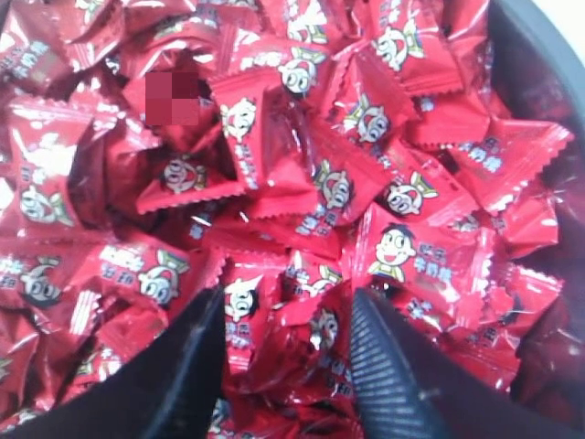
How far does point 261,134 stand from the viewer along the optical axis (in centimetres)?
12.0

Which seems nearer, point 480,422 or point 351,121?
point 480,422

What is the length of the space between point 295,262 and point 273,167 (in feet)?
0.129

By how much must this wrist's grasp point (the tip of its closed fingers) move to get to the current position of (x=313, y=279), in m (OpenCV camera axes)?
(0.008, -0.006, 0.025)

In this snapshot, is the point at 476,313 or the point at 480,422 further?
the point at 476,313

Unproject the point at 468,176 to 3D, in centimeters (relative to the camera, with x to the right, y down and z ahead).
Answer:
(5.5, -0.7, 14.1)

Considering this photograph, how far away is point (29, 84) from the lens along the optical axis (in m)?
0.140

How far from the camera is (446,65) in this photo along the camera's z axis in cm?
12.5

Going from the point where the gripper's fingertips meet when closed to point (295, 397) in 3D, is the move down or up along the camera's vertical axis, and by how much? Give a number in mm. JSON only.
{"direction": "down", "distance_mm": 29}

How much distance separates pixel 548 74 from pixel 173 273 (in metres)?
0.122

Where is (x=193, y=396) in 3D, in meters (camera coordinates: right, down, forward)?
(-0.018, 0.037, 0.085)

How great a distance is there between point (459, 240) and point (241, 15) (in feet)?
0.330

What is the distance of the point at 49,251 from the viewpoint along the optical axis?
135 mm

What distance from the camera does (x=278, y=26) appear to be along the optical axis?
0.148 meters

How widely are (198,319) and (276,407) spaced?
0.062 meters

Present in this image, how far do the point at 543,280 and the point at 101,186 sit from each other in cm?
13.5

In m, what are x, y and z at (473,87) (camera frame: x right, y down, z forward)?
(0.052, -0.032, 0.129)

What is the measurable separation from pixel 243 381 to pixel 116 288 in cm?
4.6

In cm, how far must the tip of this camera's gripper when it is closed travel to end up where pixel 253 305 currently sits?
2.2

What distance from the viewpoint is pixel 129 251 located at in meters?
0.130

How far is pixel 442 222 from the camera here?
0.143 meters

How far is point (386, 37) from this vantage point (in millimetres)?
133

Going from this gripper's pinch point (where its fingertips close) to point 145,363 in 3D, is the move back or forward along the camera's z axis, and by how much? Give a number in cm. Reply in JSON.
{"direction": "back", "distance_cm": 4.1}

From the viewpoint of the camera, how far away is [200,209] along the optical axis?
0.489ft
